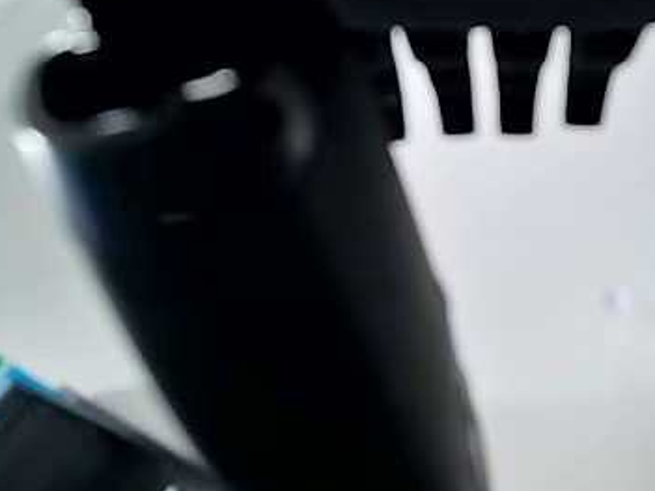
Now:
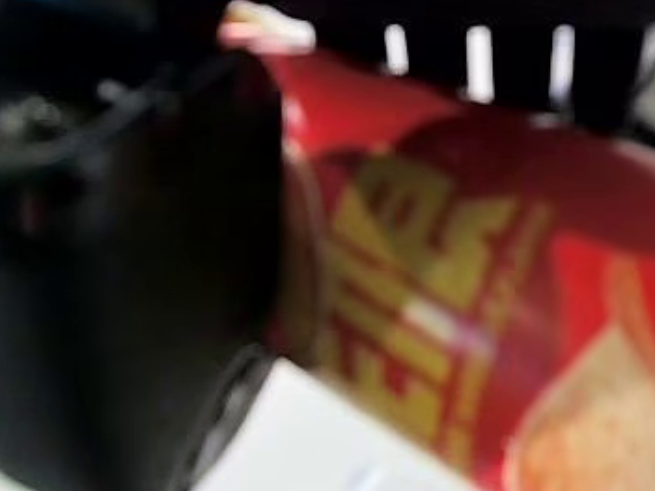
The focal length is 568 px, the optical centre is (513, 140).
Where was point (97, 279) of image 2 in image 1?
on the gripper
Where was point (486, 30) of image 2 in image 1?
on the gripper
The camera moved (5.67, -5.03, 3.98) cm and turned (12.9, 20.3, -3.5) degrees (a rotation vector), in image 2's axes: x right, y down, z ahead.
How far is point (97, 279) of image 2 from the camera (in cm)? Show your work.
In image 1: it moves with the camera, so can't triangulate
Depth by eye ≈ 4.6 cm
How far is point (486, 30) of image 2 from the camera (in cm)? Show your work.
In image 1: it moves with the camera, so can't triangulate
Depth by eye ≈ 7.6 cm
